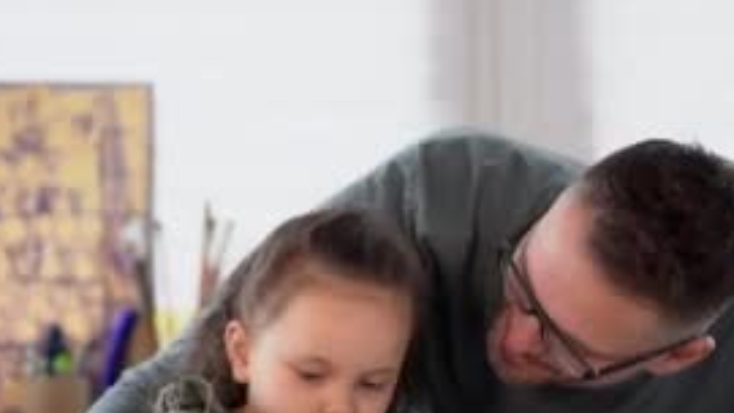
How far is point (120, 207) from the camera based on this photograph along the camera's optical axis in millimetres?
2675

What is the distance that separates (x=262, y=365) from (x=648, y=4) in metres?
1.28

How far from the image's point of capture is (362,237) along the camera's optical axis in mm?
1695

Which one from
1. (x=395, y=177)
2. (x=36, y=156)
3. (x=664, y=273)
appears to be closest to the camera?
(x=664, y=273)

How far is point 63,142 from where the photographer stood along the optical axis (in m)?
2.68

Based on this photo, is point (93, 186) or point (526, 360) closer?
point (526, 360)

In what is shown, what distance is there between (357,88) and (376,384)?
3.74ft

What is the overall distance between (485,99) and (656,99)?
23cm

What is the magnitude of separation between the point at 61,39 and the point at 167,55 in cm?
14

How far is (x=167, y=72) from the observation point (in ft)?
8.92

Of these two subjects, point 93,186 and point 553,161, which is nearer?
point 553,161

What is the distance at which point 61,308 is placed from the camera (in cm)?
265

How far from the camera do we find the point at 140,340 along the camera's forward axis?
2.60 m

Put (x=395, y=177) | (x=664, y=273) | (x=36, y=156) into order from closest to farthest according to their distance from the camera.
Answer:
1. (x=664, y=273)
2. (x=395, y=177)
3. (x=36, y=156)

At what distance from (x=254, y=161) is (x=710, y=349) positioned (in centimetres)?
99

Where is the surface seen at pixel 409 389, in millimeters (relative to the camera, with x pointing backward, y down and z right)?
(-1858, 162, 37)

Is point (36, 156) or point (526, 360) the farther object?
point (36, 156)

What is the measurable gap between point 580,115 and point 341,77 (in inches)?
12.7

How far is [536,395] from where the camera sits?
1.98 metres

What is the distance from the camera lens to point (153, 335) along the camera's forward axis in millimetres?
2607

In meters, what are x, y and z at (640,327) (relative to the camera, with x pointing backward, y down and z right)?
(-1.75, 0.10, 0.23)

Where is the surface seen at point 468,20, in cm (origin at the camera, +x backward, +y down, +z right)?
(-280, -25, 14)

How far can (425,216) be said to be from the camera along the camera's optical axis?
6.58 feet
